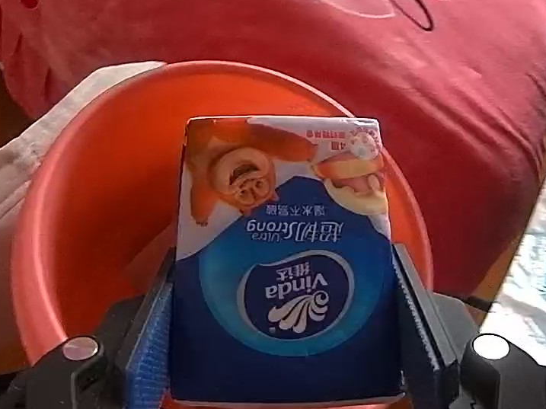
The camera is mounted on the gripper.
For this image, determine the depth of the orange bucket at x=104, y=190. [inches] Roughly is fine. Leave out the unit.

11

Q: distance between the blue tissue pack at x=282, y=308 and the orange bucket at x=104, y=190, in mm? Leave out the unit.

207

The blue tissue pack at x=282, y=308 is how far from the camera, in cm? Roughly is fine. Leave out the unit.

10

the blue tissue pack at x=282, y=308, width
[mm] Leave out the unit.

49

